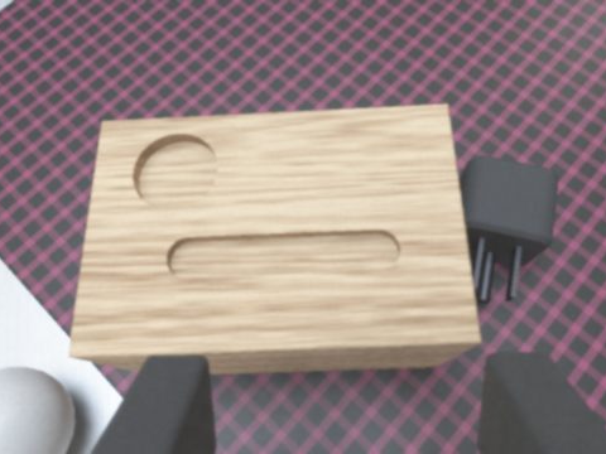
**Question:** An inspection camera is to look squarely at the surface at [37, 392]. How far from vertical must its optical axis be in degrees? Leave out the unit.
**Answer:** 62

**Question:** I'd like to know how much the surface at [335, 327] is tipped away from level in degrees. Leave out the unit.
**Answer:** 0

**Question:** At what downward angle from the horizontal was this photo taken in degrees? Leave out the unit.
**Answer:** 69

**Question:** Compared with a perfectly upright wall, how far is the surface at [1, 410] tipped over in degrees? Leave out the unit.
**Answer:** 60

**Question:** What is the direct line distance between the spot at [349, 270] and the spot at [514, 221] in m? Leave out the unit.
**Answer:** 0.07

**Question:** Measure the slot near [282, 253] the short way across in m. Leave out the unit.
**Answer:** 0.01

